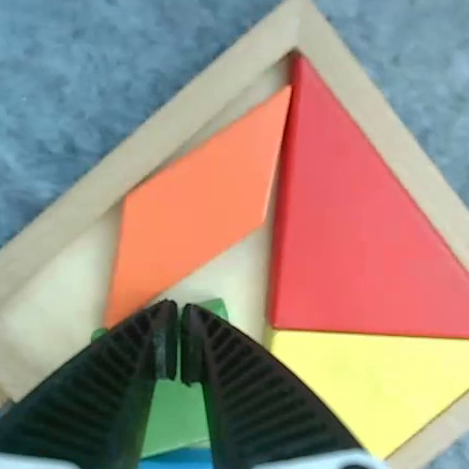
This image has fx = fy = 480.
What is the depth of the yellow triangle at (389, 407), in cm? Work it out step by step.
Real span: about 3.5 cm
Edge pixels: (387, 457), (393, 335)
Apparent span = sqrt((393 - 387)^2 + (457 - 335)^2) = 122 px
Depth = focal length * real span / apparent span = 480 * 3.5 / 122 = 13.8 cm
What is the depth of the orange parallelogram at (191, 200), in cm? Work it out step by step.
Real span: about 2.6 cm
Edge pixels: (168, 164), (224, 249)
Apparent span = sqrt((224 - 168)^2 + (249 - 164)^2) = 102 px
Depth = focal length * real span / apparent span = 480 * 2.6 / 102 = 12.2 cm
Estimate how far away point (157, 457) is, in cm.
13.1
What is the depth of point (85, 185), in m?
0.120
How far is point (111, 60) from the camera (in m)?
0.126
